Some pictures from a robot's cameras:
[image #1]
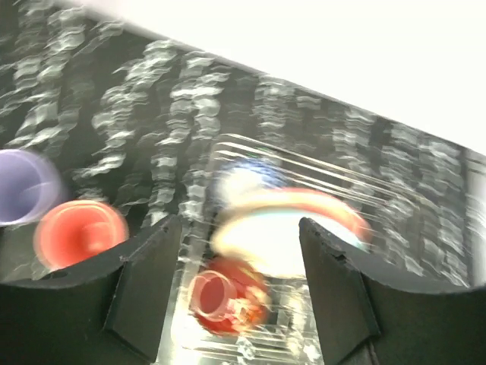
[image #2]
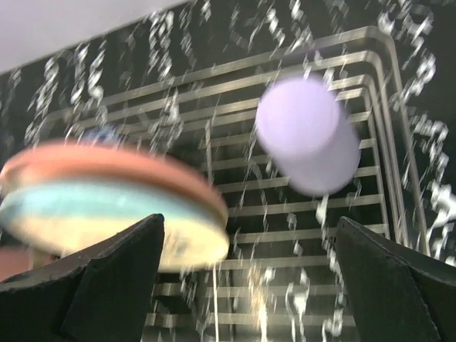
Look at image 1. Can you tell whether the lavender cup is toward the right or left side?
left

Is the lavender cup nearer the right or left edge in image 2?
right

